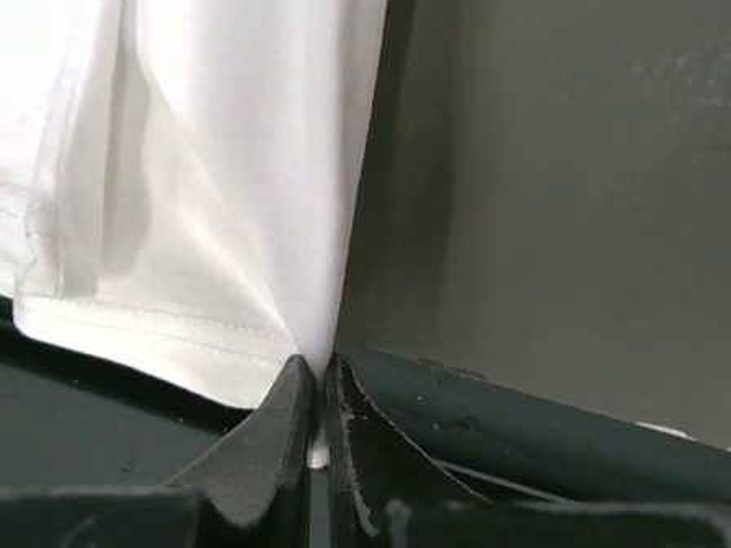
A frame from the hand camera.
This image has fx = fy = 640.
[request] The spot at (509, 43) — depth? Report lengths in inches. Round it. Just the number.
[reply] 5
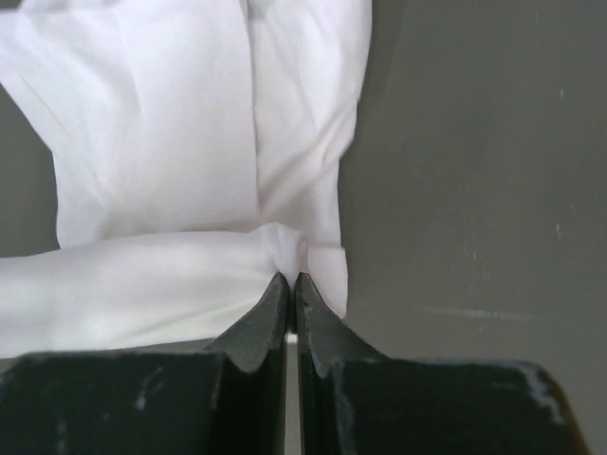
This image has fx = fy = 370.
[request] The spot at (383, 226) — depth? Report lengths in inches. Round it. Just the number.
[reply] 10
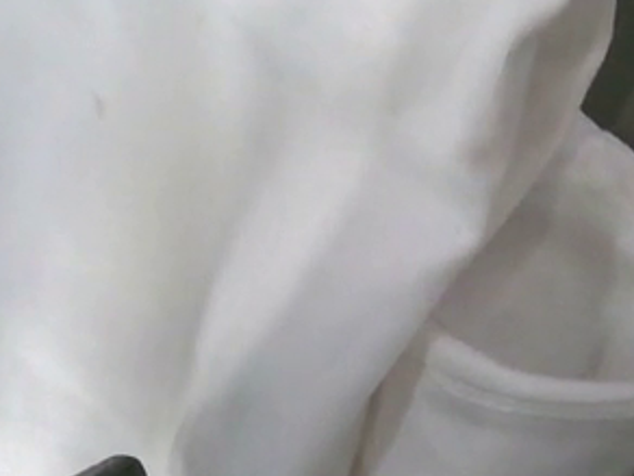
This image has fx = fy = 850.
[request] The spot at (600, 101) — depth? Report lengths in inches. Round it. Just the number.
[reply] 6
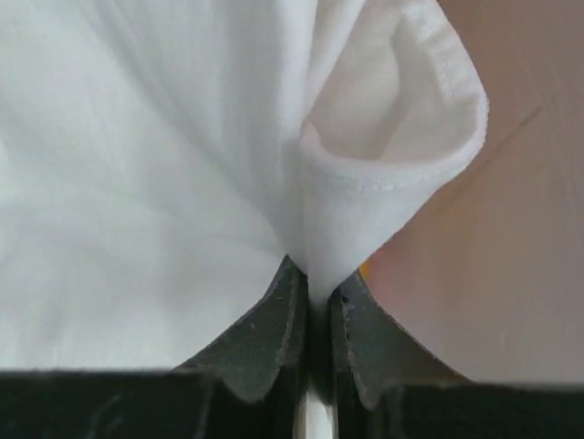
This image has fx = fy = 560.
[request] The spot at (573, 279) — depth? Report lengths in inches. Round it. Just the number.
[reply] 9
